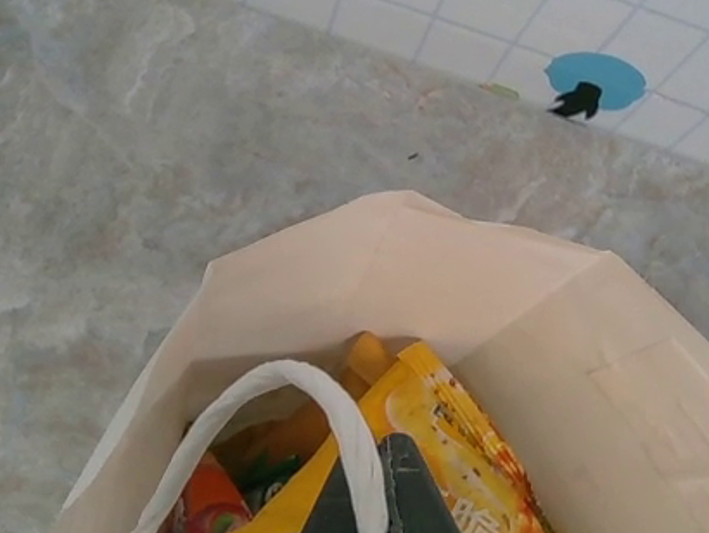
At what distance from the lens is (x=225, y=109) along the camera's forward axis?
494 mm

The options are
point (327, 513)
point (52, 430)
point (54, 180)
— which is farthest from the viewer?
point (54, 180)

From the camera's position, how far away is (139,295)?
1.367 feet

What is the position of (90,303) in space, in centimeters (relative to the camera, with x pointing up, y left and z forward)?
(-2.2, 15.6, 40.6)

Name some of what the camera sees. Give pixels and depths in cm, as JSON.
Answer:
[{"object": "open white bag", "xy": [562, 338], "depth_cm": 24.6}]

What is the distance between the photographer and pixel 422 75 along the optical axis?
0.56 metres

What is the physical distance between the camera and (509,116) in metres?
0.57

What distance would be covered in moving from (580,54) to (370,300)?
40.4 centimetres

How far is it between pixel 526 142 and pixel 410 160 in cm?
11.1

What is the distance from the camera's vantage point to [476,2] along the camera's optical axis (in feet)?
1.75

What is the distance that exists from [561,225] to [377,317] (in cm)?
31.4

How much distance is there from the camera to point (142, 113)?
0.47 metres

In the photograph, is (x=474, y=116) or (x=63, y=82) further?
(x=474, y=116)

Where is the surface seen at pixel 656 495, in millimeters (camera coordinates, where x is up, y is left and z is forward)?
(-79, -104, 234)

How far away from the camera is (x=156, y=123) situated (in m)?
0.47

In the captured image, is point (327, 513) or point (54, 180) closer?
point (327, 513)

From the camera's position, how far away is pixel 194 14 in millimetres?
526

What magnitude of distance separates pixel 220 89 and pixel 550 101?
30.0 cm
